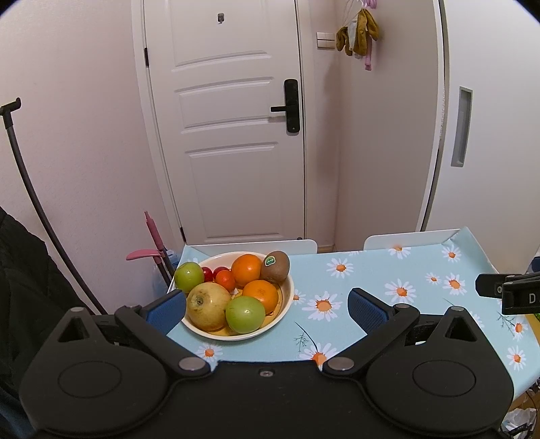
- distance from camera to the kiwi @ (275,267)?
- About 16.1 in.
- distance from camera to the spot at pixel (432,178)?
- About 19.7 in.
- distance from camera to the cream bowl @ (287,300)?
- About 15.3 in.
- distance from camera to the spot at pixel (124,322)?
- About 3.1 in.
- distance from camera to the spot at pixel (251,49)?
- About 38.1 in.
